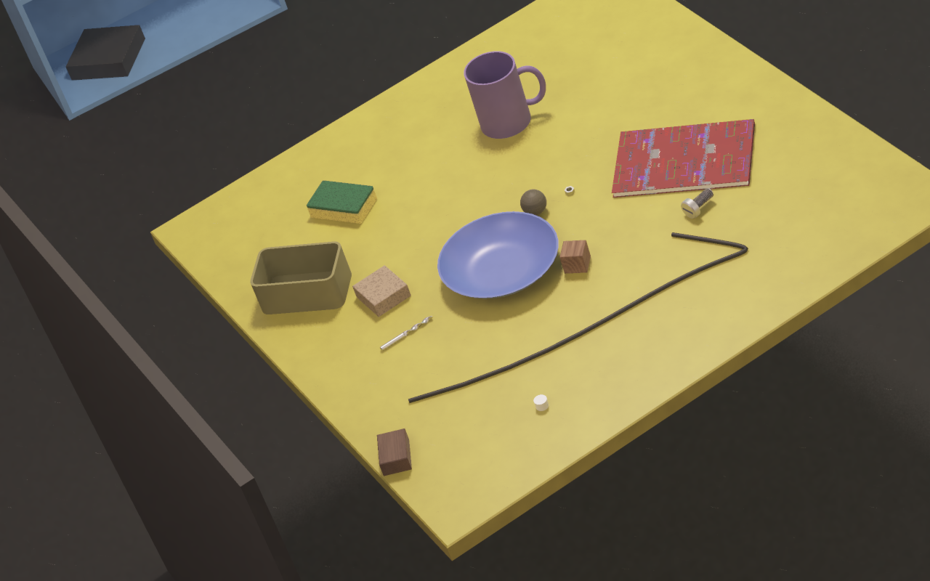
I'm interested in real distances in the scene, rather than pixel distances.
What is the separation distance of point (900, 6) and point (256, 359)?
1476mm

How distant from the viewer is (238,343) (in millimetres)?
4572

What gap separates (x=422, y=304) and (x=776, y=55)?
5.051ft

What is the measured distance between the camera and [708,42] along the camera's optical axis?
3.792m

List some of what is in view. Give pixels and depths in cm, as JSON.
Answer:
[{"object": "bolt", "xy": [696, 203], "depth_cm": 348.3}, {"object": "book", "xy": [684, 158], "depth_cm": 358.8}]

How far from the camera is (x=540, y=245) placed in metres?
3.525

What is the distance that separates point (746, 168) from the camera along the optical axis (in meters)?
3.537

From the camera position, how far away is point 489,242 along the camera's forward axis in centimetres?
356.2

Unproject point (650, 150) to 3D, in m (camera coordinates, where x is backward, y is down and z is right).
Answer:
(-3.621, -0.211, 0.280)

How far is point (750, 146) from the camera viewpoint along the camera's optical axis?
3571mm

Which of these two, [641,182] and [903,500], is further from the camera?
[903,500]

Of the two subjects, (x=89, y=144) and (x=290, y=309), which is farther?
(x=89, y=144)

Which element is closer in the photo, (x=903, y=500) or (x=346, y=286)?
(x=346, y=286)

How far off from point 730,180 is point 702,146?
9.6cm

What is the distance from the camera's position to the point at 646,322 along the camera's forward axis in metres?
3.369

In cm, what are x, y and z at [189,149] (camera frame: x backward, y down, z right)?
(-505.6, -29.6, -58.1)

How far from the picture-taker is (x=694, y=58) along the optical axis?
3.772 meters

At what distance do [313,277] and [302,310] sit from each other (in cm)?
7.1
